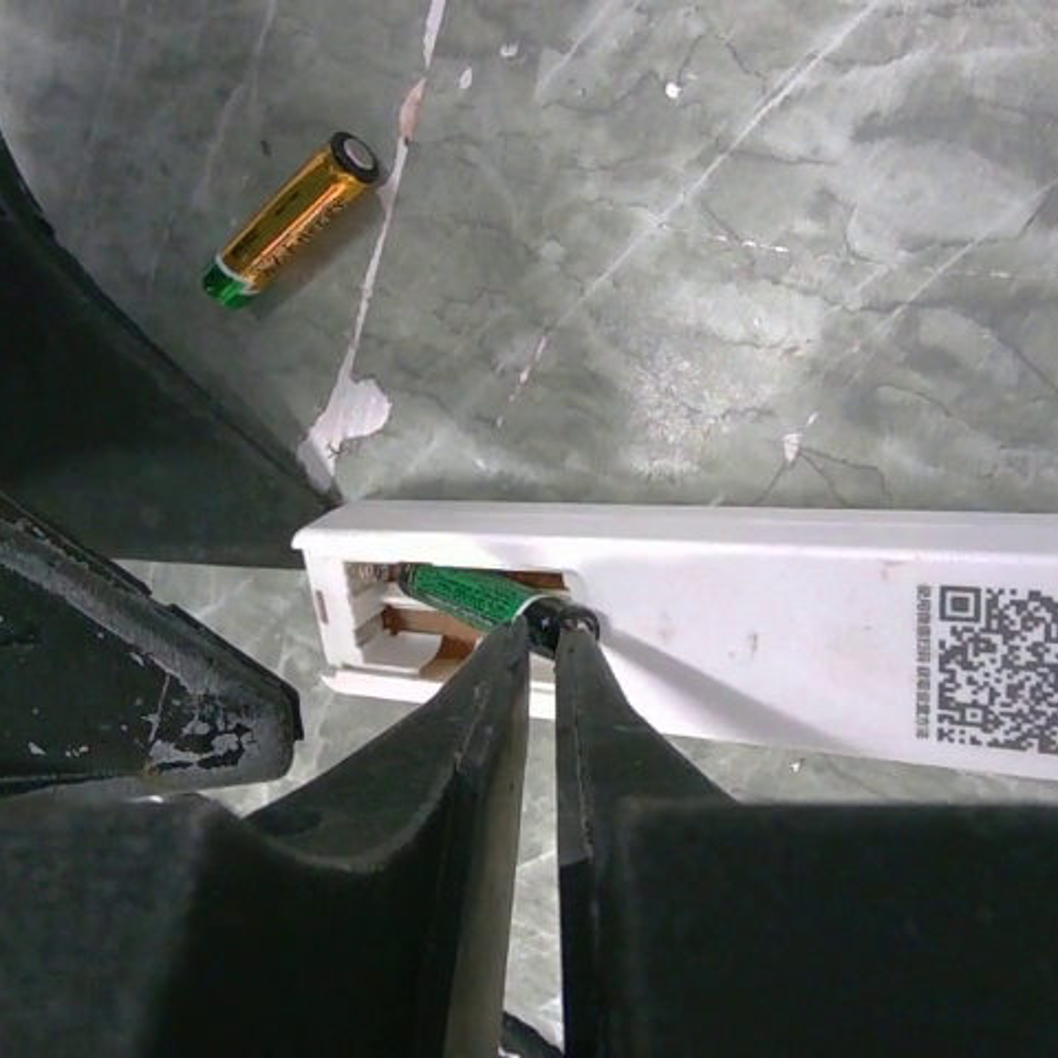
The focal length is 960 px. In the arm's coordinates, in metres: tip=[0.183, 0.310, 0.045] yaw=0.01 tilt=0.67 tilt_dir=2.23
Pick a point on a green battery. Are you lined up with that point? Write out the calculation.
Green battery: at (466, 594)
Where the gripper would land, going straight down: (579, 609)
Gap right in the image ~ -0.021 m
Gap up in the image ~ -0.001 m
Image right, in the arm's axes = (cos(yaw), sin(yaw)) = (cos(0.01), sin(0.01)) = (1.000, 0.010)
Image up, in the arm's axes = (-sin(yaw), cos(yaw)) = (-0.010, 1.000)
Move = gap right * image right + gap up * image up = -0.021 * (1.000, 0.010) + (-0.001) * (-0.010, 1.000) = (-0.021, -0.001) m
Target = tip + move = (0.183, 0.310) + (-0.021, -0.001) = (0.162, 0.309) m
Length of the move = sqrt((-0.021)**2 + (-0.001)**2) = 0.021 m
Lined up (within 0.02 m)? 0.021 >= 0.02, so no
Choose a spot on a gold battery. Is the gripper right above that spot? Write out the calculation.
Gold battery: at (336, 177)
Where the gripper would land, going straight down: (579, 609)
Gap right in the image ~ -0.050 m
Gap up in the image ~ 0.069 m
Image right, in the arm's axes = (cos(yaw), sin(yaw)) = (cos(0.01), sin(0.01)) = (1.000, 0.010)
Image up, in the arm's axes = (-sin(yaw), cos(yaw)) = (-0.010, 1.000)
Move = gap right * image right + gap up * image up = -0.050 * (1.000, 0.010) + 0.069 * (-0.010, 1.000) = (-0.051, 0.069) m
Target = tip + move = (0.183, 0.310) + (-0.051, 0.069) = (0.132, 0.379) m
Length of the move = sqrt((-0.051)**2 + 0.069**2) = 0.086 m
Lined up (within 0.02 m)? 0.086 >= 0.02, so no
